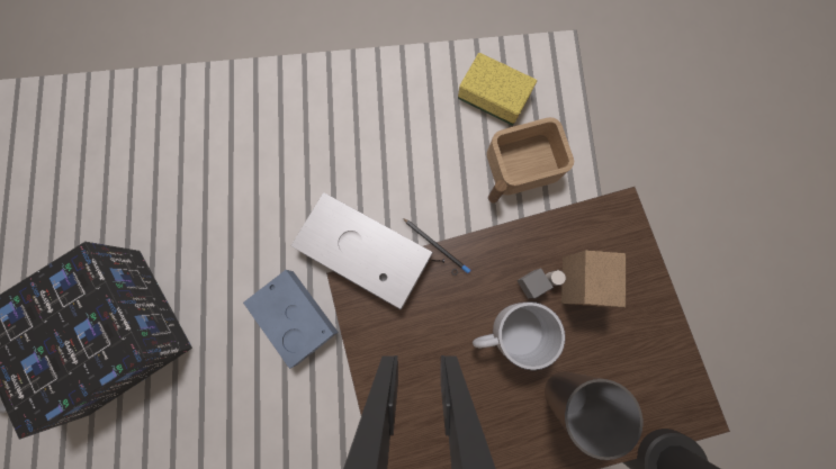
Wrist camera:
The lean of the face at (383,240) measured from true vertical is 90°.
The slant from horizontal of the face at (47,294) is 0°.
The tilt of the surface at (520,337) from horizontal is 0°.
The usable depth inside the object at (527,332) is 2.5 inches.
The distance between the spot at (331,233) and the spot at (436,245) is 6.5 inches.
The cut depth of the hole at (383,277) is 0.8 inches.
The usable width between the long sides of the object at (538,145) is 3.0 inches.
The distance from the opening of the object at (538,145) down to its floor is 1.6 inches.
